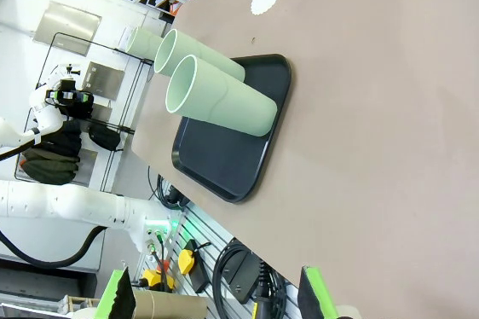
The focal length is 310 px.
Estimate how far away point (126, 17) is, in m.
3.758
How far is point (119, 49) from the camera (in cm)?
385.3
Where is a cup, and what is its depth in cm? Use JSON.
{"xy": [203, 94], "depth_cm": 39.1}
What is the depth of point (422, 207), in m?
0.256
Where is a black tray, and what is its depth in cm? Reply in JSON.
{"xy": [222, 158], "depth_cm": 58.0}
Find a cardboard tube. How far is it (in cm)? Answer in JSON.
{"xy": [156, 305], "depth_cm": 69.0}
